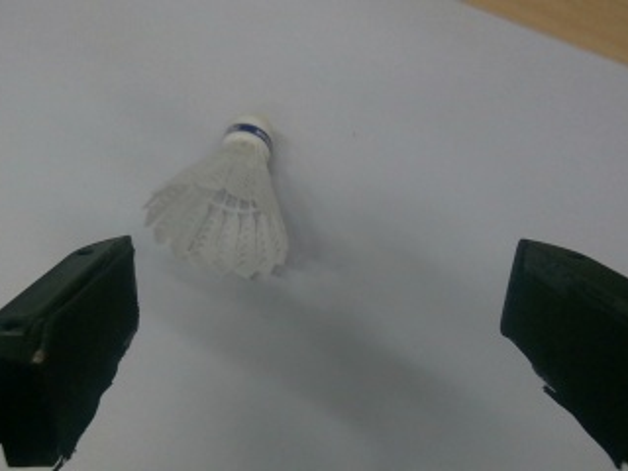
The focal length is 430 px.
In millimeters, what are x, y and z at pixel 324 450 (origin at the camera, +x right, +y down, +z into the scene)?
(4, 92, 184)

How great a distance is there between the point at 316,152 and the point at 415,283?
0.085 metres

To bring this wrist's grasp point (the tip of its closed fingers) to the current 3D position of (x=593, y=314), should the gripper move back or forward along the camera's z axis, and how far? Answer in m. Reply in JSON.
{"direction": "back", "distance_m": 0.043}

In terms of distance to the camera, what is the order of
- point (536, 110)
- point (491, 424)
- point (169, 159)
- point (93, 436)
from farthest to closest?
1. point (536, 110)
2. point (169, 159)
3. point (491, 424)
4. point (93, 436)

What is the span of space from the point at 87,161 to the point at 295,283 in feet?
0.411

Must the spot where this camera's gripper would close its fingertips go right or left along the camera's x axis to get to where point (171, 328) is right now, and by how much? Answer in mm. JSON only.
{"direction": "left", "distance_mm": 64}

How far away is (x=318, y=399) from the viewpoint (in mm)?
191

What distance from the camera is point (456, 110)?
25.2cm

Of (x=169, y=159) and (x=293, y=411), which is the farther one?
(x=169, y=159)

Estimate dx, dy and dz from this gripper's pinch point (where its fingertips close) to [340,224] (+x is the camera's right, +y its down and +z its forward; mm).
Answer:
(14, -12, 107)

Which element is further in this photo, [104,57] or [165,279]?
[104,57]

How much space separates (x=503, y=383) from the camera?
20.4 cm

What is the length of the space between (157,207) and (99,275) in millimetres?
143

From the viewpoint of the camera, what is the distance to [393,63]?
0.846ft

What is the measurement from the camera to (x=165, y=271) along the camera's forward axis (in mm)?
200

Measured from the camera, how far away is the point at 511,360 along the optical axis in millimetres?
208

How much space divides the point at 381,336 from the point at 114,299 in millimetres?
148

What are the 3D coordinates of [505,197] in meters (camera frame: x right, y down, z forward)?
(0.101, -0.020, 0.237)

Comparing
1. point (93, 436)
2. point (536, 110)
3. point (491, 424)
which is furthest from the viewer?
point (536, 110)

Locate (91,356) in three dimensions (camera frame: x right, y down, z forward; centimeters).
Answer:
(-3.8, 2.1, 6.9)

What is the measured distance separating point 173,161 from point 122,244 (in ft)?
0.479

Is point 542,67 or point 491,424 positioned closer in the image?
point 491,424

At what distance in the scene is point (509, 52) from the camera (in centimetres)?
27.1

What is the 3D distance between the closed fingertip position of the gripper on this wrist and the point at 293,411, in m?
0.103

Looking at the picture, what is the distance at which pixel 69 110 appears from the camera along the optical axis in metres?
0.221

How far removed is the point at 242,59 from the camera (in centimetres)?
24.5

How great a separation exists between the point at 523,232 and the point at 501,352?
64mm
